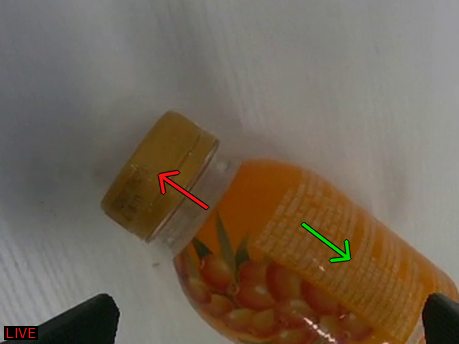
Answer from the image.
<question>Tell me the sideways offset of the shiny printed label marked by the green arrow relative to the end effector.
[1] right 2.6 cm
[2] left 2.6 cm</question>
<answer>1</answer>
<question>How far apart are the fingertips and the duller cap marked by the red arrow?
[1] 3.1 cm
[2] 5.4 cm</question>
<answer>2</answer>
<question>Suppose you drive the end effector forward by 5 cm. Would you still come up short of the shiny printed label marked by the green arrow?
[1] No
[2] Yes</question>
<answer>1</answer>
